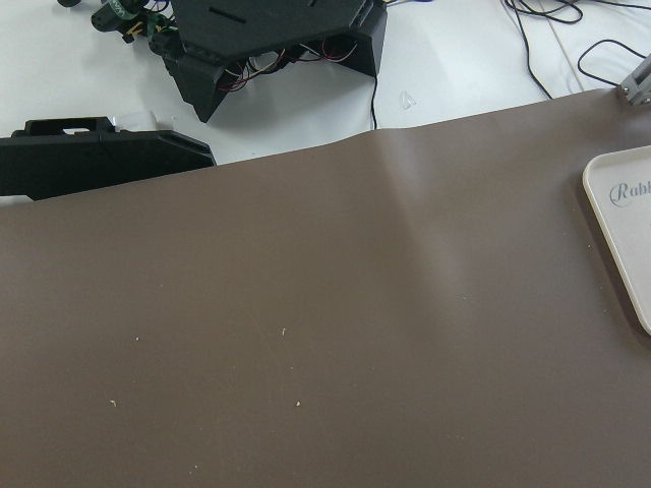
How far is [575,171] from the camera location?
0.55 meters

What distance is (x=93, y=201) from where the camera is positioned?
1.719 ft

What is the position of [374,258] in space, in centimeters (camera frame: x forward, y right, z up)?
(50.9, 5.2, -1.3)

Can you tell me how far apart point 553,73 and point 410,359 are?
521 mm

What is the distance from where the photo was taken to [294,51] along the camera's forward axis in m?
0.70

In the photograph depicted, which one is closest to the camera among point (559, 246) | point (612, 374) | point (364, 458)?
point (364, 458)

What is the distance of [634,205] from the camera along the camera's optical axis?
53.3cm

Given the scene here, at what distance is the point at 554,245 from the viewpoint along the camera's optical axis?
0.52m

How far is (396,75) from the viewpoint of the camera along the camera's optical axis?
715 mm

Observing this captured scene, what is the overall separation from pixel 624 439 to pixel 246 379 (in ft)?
1.22

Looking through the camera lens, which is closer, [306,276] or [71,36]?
[306,276]

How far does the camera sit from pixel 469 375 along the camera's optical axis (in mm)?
472

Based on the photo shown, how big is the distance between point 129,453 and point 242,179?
300 mm

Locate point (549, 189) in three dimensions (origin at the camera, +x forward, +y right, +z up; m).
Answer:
(0.541, 0.256, 0.065)

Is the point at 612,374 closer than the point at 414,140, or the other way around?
the point at 612,374

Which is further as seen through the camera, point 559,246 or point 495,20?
point 495,20

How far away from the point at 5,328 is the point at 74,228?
0.12 metres

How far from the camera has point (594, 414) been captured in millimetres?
462

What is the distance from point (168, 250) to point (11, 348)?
7.03 inches

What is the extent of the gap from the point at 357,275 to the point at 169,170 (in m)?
0.25

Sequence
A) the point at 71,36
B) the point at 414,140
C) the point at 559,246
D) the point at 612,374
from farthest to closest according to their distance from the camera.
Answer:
the point at 71,36
the point at 414,140
the point at 559,246
the point at 612,374

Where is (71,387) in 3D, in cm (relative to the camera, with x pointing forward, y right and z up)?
(46.0, -24.8, -13.8)

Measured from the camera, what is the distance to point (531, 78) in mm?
717
